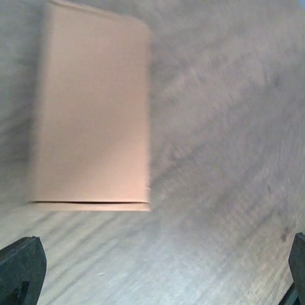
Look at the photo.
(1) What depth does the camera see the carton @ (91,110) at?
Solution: 0.224 meters
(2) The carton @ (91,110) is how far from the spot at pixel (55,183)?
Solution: 0.065 meters
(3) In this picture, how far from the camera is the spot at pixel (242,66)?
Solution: 0.365 meters
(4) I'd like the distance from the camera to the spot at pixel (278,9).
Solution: 0.420 meters
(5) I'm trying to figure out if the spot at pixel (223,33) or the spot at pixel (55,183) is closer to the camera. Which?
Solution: The spot at pixel (55,183)
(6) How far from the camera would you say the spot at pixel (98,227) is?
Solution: 0.256 meters
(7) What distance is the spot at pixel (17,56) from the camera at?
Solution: 0.270 meters
